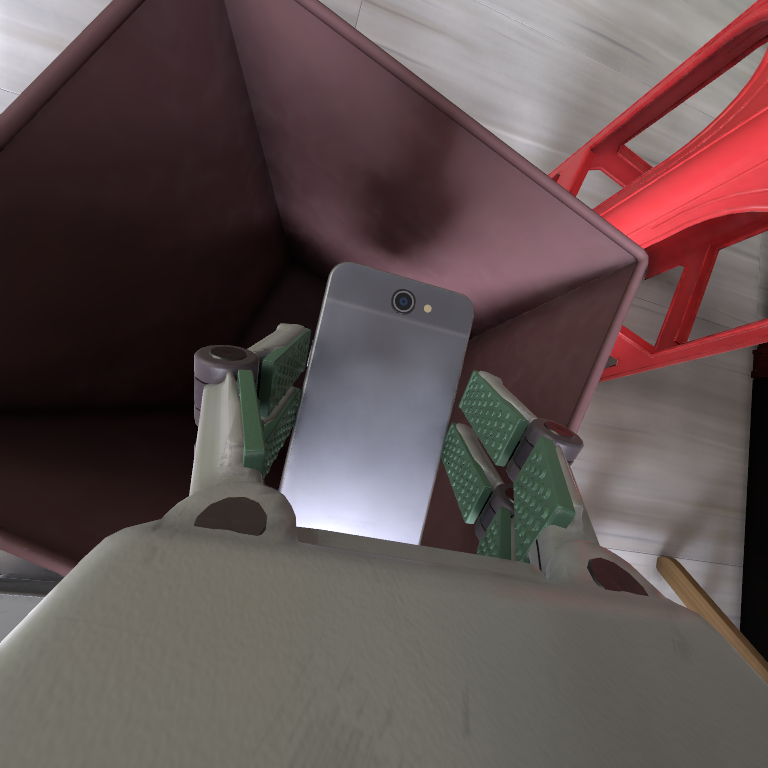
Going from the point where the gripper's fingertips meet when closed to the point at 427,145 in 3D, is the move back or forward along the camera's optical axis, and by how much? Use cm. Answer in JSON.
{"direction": "forward", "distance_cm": 8.9}

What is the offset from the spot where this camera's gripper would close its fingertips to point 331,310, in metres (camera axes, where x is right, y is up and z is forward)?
(-0.025, 0.047, 0.009)

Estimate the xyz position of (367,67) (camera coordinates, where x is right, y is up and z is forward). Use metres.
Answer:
(-0.011, 0.214, 0.191)

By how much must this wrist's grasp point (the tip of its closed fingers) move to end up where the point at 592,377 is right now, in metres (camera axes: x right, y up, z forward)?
(0.145, 0.016, 0.066)

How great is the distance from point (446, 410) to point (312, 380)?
0.070 meters

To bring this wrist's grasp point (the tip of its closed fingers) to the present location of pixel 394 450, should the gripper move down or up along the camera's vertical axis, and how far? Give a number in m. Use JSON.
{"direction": "down", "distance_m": 0.022}

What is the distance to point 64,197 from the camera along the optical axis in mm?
176

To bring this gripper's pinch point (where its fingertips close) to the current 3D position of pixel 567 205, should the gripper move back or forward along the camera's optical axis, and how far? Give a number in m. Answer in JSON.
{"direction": "forward", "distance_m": 0.076}

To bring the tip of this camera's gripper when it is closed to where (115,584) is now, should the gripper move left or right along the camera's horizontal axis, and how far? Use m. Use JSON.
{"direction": "left", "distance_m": 0.023}

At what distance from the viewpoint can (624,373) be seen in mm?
594

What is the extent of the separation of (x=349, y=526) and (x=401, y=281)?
0.126 meters

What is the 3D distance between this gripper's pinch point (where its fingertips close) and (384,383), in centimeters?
1.8

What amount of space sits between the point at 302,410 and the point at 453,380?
0.256ft

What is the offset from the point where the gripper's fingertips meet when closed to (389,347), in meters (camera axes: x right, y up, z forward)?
(0.004, 0.030, 0.013)

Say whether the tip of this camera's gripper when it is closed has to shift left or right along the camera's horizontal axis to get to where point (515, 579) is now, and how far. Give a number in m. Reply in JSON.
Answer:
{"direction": "right", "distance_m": 0.018}

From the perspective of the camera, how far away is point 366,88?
0.667 ft

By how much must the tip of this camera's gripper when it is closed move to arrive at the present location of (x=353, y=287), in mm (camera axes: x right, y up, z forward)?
(-14, 59, 10)

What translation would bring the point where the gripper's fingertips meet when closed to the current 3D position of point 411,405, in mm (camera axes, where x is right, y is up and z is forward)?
(15, 1, 16)

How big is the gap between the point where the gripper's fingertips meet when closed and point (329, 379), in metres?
0.031

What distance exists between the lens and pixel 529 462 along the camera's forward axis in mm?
85
